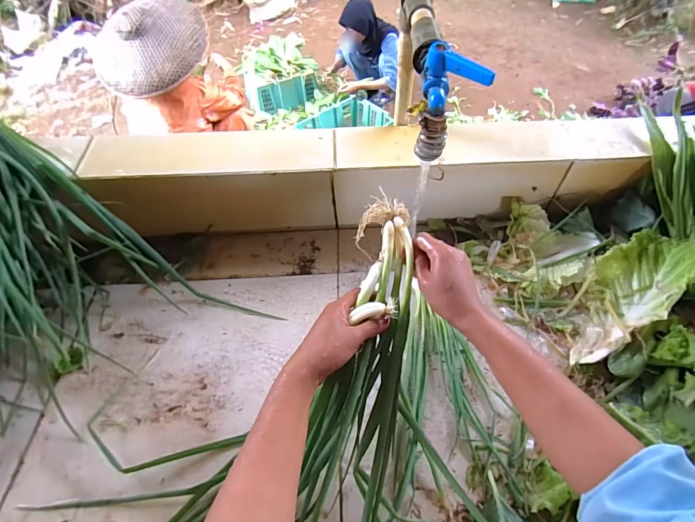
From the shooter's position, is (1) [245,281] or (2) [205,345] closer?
(2) [205,345]

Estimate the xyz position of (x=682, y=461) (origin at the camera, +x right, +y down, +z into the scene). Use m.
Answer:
(0.267, 0.159, 0.290)

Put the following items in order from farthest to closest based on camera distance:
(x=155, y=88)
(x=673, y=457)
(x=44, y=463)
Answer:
(x=155, y=88) > (x=44, y=463) > (x=673, y=457)

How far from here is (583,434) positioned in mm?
325

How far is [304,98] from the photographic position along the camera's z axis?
7.336ft

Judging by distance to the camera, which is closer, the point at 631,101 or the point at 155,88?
the point at 155,88

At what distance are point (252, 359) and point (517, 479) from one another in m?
0.386

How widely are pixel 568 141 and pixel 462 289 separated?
15.09 inches

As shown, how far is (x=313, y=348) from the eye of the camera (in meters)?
0.394

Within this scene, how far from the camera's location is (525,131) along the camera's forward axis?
61.7cm

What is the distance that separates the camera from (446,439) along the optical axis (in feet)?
1.644

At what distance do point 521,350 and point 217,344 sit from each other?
430 mm

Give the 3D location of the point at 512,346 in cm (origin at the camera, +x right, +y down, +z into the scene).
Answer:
(16.7, 8.6, 37.5)

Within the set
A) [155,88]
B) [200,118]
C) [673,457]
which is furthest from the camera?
[200,118]

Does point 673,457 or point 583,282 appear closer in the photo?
point 673,457

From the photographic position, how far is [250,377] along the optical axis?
565 millimetres

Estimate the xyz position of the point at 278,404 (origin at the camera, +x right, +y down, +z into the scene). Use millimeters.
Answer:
(-62, 132, 367)

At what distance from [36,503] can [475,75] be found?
2.199ft

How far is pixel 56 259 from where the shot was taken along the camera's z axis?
0.586 meters

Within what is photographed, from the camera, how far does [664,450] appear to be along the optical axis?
0.297 m

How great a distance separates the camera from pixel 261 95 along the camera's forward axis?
2.184 metres

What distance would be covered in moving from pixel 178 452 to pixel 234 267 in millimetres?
285

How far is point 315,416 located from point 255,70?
7.036 feet
